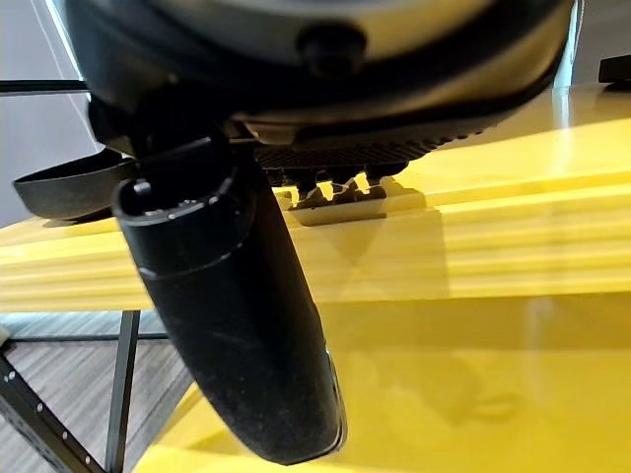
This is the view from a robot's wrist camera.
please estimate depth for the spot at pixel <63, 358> 111 centimetres
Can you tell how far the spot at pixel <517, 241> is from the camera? 10 centimetres
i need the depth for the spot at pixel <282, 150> 6 centimetres
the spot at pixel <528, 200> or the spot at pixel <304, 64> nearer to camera the spot at pixel <304, 64>
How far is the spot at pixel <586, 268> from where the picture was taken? 10 centimetres
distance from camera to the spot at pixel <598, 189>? 10 centimetres
